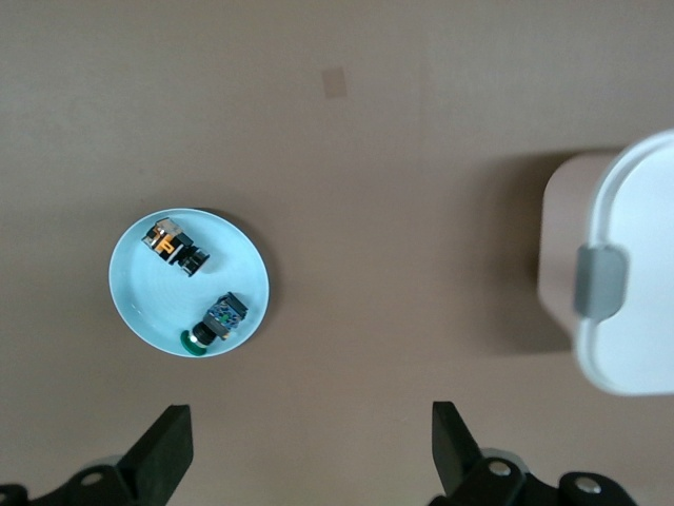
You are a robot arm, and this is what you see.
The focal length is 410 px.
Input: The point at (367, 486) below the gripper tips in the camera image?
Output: yes
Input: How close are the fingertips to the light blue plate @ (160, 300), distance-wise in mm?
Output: roughly 390mm
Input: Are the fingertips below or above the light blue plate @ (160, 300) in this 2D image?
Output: below
